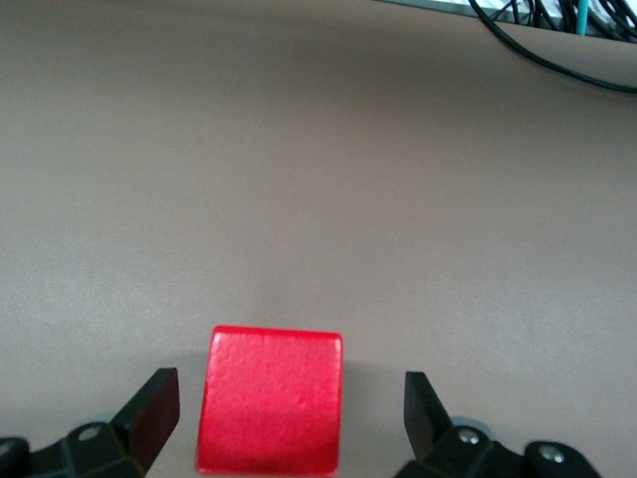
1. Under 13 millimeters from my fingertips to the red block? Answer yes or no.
no
